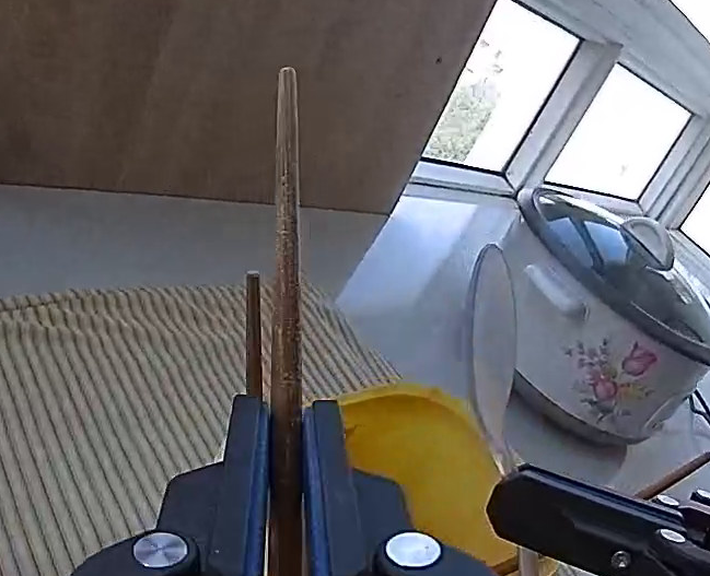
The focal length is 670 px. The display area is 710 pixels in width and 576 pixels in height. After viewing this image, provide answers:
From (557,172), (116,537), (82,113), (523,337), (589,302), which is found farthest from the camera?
(557,172)

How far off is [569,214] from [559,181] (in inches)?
29.06

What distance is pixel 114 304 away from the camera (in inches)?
18.03

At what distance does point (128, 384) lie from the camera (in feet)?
1.35

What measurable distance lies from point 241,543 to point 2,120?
508mm

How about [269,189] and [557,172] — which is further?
[557,172]

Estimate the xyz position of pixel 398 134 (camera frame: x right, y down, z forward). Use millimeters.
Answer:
(53, -179, 777)

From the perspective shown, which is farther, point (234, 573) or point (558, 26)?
point (558, 26)

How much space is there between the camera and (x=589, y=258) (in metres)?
0.62

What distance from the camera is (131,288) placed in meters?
0.50

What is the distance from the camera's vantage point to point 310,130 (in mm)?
692

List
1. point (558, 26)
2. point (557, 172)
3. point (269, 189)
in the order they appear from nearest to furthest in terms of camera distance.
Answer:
point (269, 189) < point (558, 26) < point (557, 172)

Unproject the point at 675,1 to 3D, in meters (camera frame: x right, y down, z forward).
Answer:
(0.652, -0.550, 1.144)

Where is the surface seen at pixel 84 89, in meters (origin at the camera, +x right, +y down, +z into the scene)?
(-0.222, -0.164, 0.508)

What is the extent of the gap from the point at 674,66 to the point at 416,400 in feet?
3.92

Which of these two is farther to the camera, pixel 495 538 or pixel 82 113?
pixel 82 113

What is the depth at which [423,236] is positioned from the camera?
2.824 ft

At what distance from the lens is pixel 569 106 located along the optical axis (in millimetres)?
1110

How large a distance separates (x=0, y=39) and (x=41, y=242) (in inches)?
6.41

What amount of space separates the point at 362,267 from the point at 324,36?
24.1 cm

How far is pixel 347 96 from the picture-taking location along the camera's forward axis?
69.1 centimetres

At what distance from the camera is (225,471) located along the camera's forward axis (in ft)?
0.32

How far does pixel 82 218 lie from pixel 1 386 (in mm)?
219
